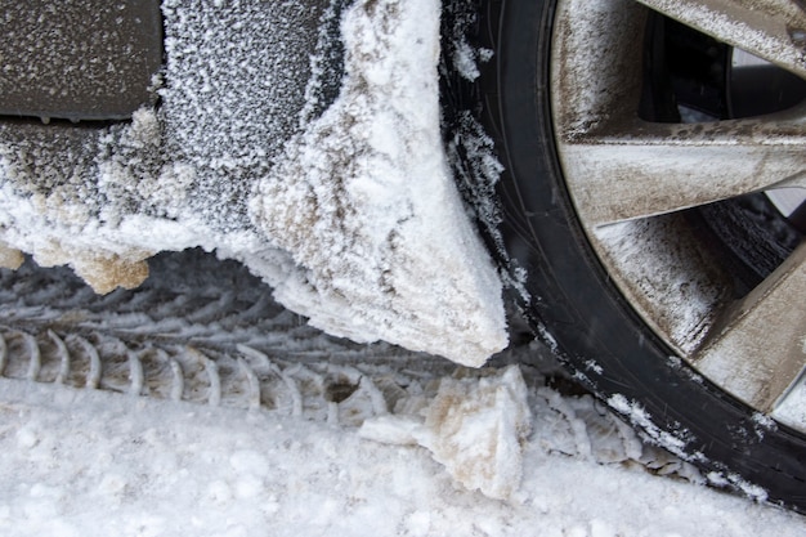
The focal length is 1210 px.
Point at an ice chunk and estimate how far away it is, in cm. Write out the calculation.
Pixel: (470, 430)
Opposite edges: (362, 426), (528, 433)
Apparent size = √((528 - 362)² + (433 - 426)²) = 166 px
Physical size ≈ 12.0 cm
Distance = focal length × physical size / apparent size = 1210 × 12.0 / 166 = 87.5 cm
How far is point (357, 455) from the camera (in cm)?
89.7
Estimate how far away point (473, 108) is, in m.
0.789
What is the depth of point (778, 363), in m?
0.812
